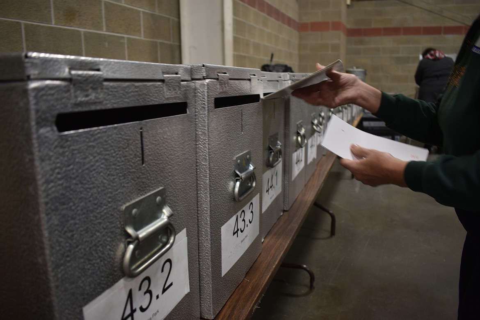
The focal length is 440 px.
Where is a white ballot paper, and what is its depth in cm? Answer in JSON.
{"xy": [366, 140], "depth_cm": 111.3}
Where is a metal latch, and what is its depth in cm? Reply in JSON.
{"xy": [147, 232], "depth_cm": 60.9}
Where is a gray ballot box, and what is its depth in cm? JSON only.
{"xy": [273, 151], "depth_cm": 104.5}
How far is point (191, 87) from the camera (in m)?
0.699
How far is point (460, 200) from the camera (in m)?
0.847
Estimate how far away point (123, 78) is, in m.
0.582
